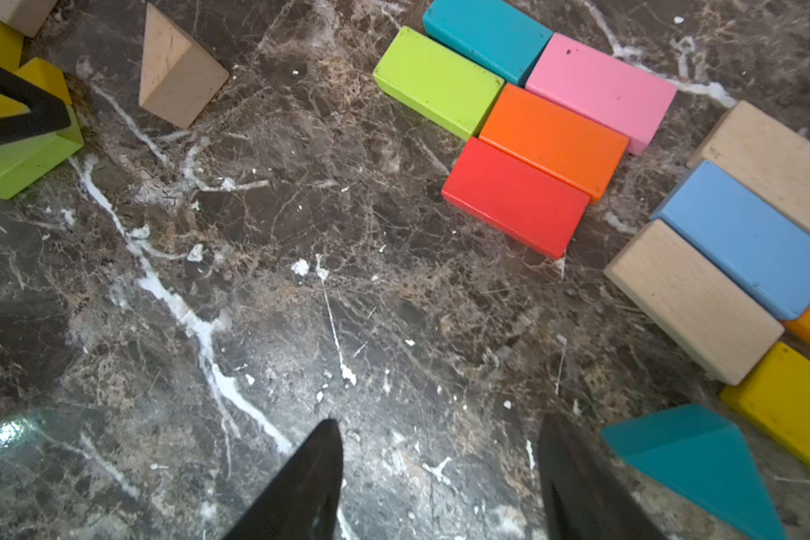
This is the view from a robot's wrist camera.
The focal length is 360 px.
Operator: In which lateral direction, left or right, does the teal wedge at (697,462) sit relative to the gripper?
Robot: I'm going with right.
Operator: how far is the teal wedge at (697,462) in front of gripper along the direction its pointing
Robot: About 14 mm.
